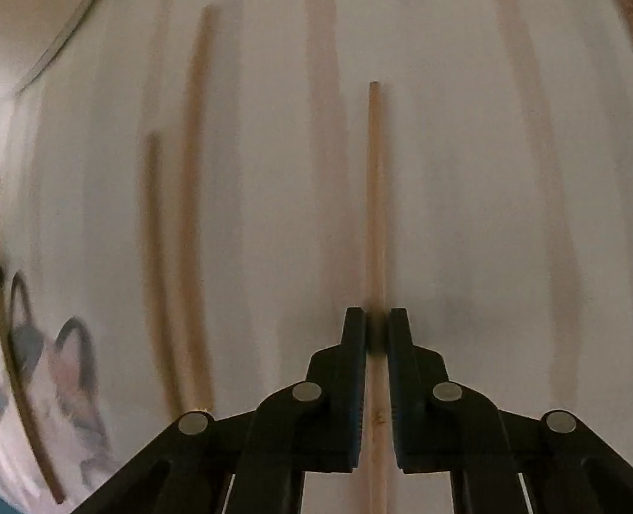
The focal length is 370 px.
1. the depth at the surface at (553, 431)?
1) 101 mm
2) 60 mm
3) 22 mm
4) 36 mm
2
2. Distance of the surface at (196, 32) relative to the striped placemat @ (497, 177)?
1) 228 mm
2) 163 mm
2
3. Which object has the greater depth, the surface at (481, 373) or the surface at (258, 184)?
1) the surface at (481, 373)
2) the surface at (258, 184)
2
4. Out of the striped placemat @ (497, 177) and the surface at (347, 432), which one is the farther away?
1) the surface at (347, 432)
2) the striped placemat @ (497, 177)
2
5. Which one is more distant from the lens: the surface at (486, 166) or the surface at (76, 107)?
1) the surface at (486, 166)
2) the surface at (76, 107)
2
6. What depth would a depth sensor at the camera report for the surface at (196, 32)?
1) 280 mm
2) 160 mm
2
